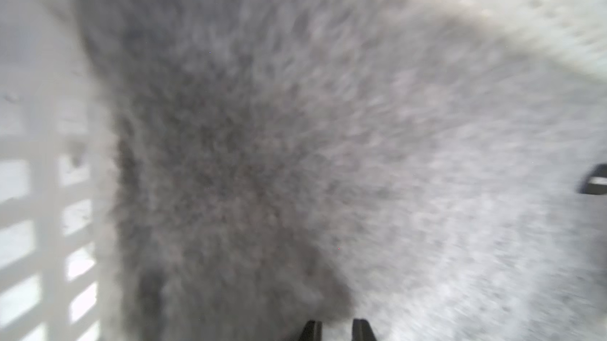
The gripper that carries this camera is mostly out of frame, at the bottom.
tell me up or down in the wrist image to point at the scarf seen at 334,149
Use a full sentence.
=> To point right at the scarf seen at 334,149, the image-frame shift for the gripper is up.
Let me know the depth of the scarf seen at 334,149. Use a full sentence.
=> The scarf seen at 334,149 has a depth from the camera of 8.2 cm.
